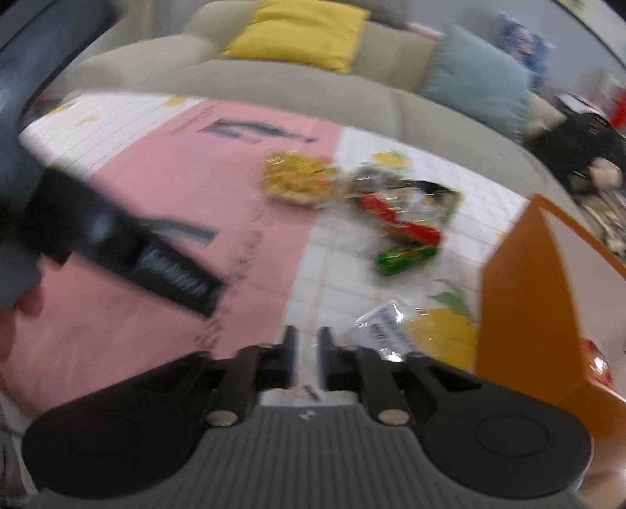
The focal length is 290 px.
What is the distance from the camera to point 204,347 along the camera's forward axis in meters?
0.18

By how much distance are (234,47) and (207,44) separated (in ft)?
0.94

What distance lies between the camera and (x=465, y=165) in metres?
0.54

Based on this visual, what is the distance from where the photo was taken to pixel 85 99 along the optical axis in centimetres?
49.6

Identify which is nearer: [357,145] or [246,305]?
[246,305]

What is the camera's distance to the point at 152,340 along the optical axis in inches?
7.00

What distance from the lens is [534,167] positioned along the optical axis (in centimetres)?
67.1

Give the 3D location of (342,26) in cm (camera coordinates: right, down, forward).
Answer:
(12.0, -87.0, 81.1)

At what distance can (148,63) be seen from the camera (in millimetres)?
663

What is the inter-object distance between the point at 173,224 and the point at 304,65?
83.5cm

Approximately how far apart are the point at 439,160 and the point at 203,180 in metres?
0.43

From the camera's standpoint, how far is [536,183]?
59.6 cm

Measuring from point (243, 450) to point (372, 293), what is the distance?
0.695ft

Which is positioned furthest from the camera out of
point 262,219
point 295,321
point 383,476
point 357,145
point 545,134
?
point 545,134

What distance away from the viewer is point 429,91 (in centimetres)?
89.9

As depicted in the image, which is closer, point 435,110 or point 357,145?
point 357,145

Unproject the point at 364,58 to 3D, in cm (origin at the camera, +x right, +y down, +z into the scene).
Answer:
(22.1, -81.8, 94.8)
